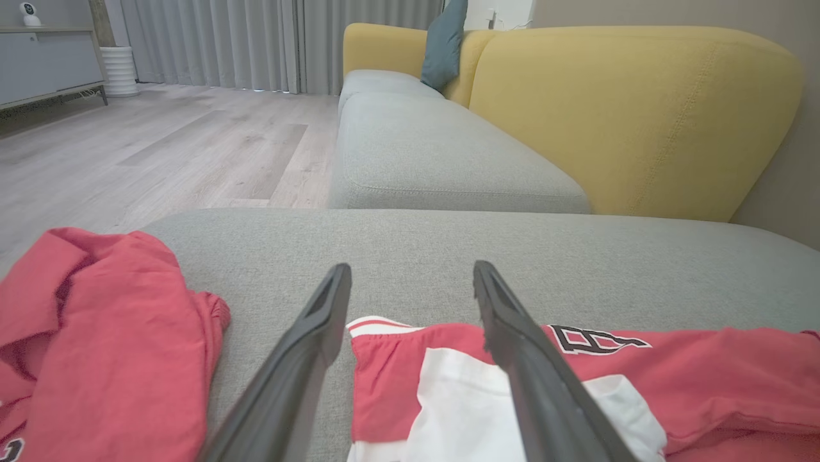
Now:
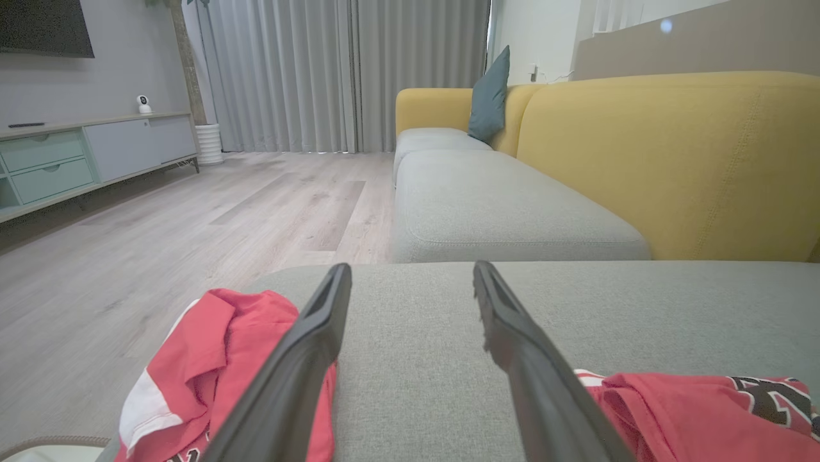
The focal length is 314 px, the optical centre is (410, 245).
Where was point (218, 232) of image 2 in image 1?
[127, 174]
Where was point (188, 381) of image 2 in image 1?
[2, 351]
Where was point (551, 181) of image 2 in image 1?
[501, 133]
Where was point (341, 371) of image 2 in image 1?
[235, 332]
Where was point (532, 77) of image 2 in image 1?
[489, 24]
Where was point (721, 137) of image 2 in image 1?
[671, 92]
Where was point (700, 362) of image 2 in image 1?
[640, 316]
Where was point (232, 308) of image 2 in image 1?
[82, 253]
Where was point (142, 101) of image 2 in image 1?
[27, 10]
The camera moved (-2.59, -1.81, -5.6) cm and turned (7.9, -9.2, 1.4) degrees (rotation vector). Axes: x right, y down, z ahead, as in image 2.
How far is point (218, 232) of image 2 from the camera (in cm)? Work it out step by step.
In image 1: (127, 174)
Lens distortion: too large to triangulate
Estimated depth ≈ 151.8 cm
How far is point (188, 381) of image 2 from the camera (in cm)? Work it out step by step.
In image 1: (2, 351)
Lens distortion: too large to triangulate
Estimated depth ≈ 23.1 cm
